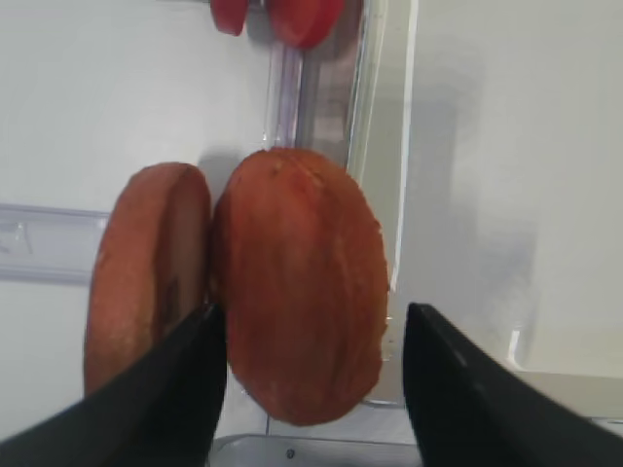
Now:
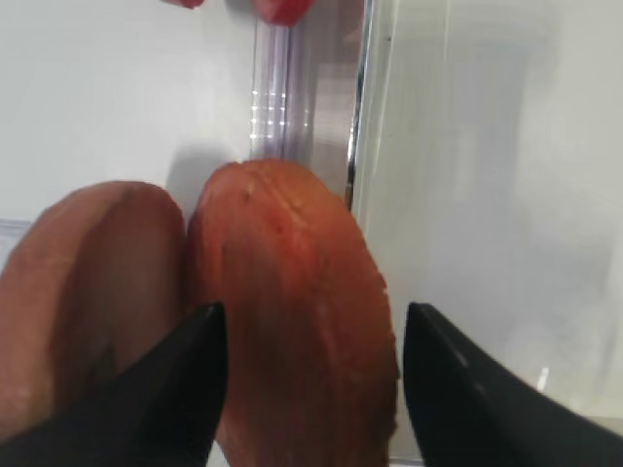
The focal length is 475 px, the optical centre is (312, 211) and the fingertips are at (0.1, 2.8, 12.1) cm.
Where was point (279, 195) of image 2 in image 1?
[303, 166]
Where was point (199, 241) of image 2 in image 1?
[230, 214]
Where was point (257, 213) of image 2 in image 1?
[284, 182]
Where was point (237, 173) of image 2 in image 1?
[265, 157]
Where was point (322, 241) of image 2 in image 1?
[336, 195]
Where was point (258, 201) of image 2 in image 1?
[285, 173]
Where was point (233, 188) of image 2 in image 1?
[261, 168]
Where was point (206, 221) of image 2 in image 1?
[235, 198]
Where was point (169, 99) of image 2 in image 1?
[199, 110]
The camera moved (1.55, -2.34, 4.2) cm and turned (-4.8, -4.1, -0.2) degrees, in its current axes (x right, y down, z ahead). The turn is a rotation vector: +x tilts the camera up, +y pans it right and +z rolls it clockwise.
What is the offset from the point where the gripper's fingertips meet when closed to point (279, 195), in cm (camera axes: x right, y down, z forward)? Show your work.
In image 1: (303, 166)
Lens distortion: small
Corrected for the turn = (303, 166) rotated by (4.8, 4.1, 0.2) degrees = (337, 125)
Parallax in y = 125 − 195 = -70 px
Pixels from centre = 125 − 211 = -86 px
Depth = (focal length × move down − pixels from centre × move ahead) / parallax = (475 × (-2.34) − (-86) × 4.2) / (-70) = (-1111.5 − (-361.2)) / (-70) = -750.3 / (-70) = 10.7 cm
Right of the camera = (x − centre x) × depth / focal length = (279 − 312) × 10.7 / 475 = -0.7 cm
Down from the camera = (y − centre y) × depth / focal length = (195 − 211) × 10.7 / 475 = -0.4 cm
Offset = (right, down, depth) − fingertips = (-0.7, -0.4, 10.7) − (0.1, 2.8, 12.1) = (-0.8, -3.2, -1.4) cm
Is that point where the fingertips would close? no
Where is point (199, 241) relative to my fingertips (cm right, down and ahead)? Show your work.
In image 1: (230, 214)
Lens distortion: small
Corrected for the turn = (230, 214) rotated by (4.8, 4.1, 0.2) degrees = (265, 174)
Parallax in y = 174 − 241 = -67 px
Pixels from centre = 174 − 211 = -37 px
Depth = (focal length × move down − pixels from centre × move ahead) / parallax = (475 × (-2.34) − (-37) × 4.2) / (-67) = (-1111.5 − (-155.4)) / (-67) = -956.1 / (-67) = 14.3 cm
Right of the camera = (x − centre x) × depth / focal length = (199 − 312) × 14.3 / 475 = -3.4 cm
Down from the camera = (y − centre y) × depth / focal length = (241 − 211) × 14.3 / 475 = 0.9 cm
Offset = (right, down, depth) − fingertips = (-3.4, 0.9, 14.3) − (0.1, 2.8, 12.1) = (-3.5, -1.9, 2.2) cm
Is that point where the fingertips would close? no
